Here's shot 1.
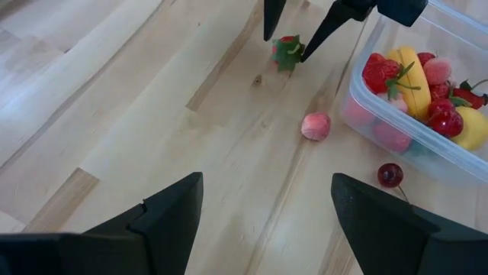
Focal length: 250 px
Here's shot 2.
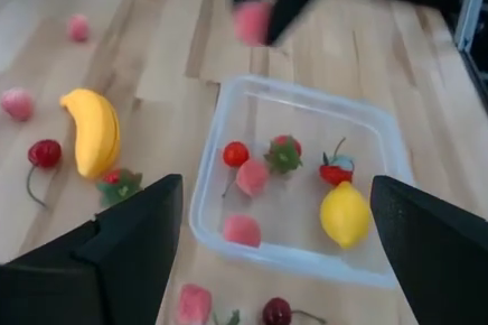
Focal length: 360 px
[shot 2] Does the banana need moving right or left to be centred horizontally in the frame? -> Right.
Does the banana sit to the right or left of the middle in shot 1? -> Right.
